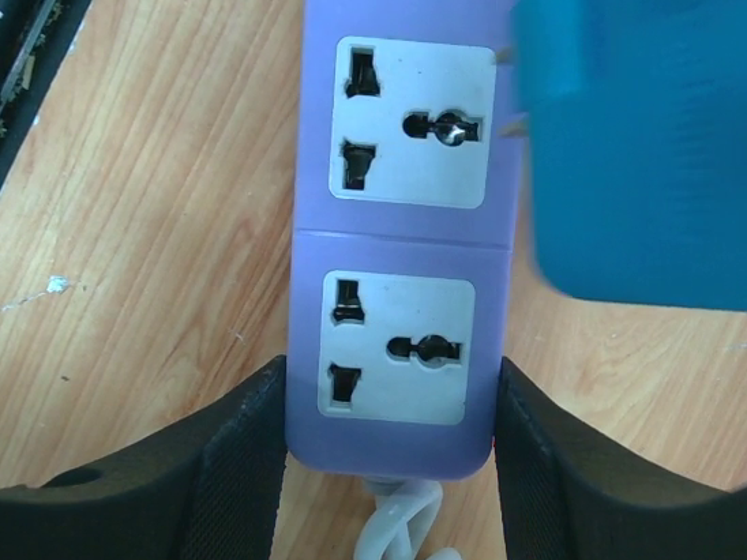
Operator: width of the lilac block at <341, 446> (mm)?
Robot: Looks like 47 mm.
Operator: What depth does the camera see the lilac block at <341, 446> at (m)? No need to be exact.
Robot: About 0.14 m from the camera.
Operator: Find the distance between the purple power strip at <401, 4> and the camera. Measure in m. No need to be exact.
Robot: Close to 0.12 m.
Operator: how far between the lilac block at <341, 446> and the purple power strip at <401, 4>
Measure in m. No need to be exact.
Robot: I get 0.10 m.
